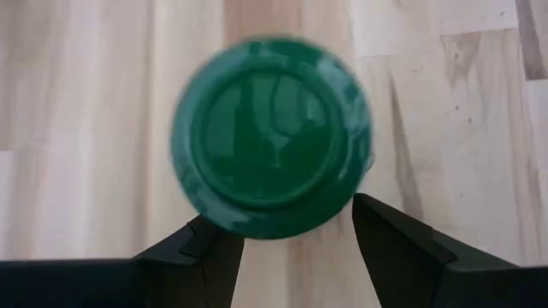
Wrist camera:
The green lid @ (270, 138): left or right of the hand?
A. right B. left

B.

